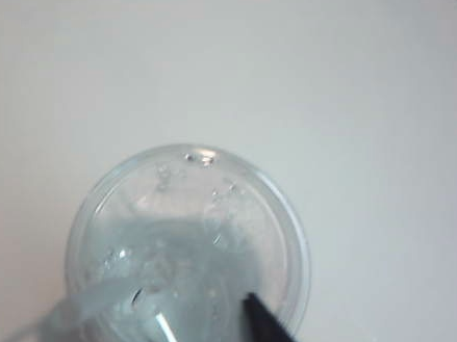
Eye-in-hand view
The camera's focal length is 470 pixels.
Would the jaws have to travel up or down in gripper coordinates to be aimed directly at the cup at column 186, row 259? down
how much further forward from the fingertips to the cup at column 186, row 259 64 mm
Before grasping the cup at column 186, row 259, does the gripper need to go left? no
